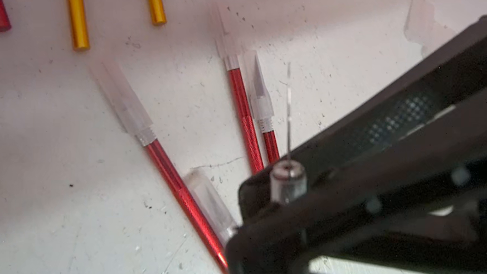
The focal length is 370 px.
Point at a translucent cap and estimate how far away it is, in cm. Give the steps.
Pixel: (106, 70)
Edge pixels: (97, 56), (149, 143)
Size in pixels = sqrt((149 - 97)^2 + (143 - 56)^2) = 101 px
Actual size ≈ 4.8 cm
Depth = focal length * actual size / size in pixels = 370 * 4.8 / 101 = 17.6 cm
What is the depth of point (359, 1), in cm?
29.9
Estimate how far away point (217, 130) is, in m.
0.218
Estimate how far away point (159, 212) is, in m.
0.193
